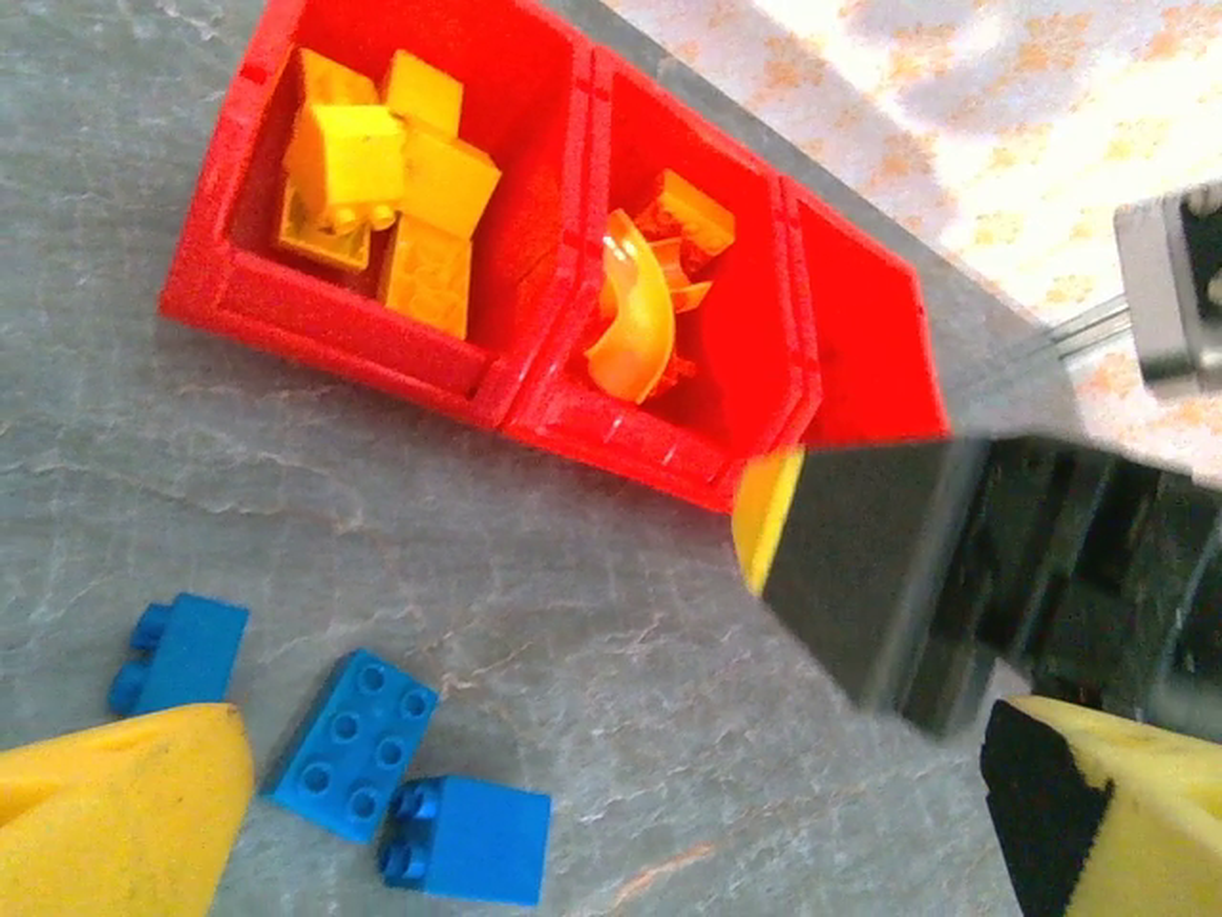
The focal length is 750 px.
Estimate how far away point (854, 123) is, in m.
0.620
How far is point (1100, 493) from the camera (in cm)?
13.0
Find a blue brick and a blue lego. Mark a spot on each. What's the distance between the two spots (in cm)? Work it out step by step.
Blue brick: pixel (350, 753), depth ~ 22.3 cm
Blue lego: pixel (468, 839), depth ~ 22.3 cm
Gap across the image ~ 4.4 cm
Depth gap = 22.3 - 22.3 = 0.0 cm
Distance = sqrt(gap across the image**2 + depth gap**2) = sqrt(4.4**2 + 0.0**2) = 4.4 cm
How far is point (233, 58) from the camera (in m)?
0.312
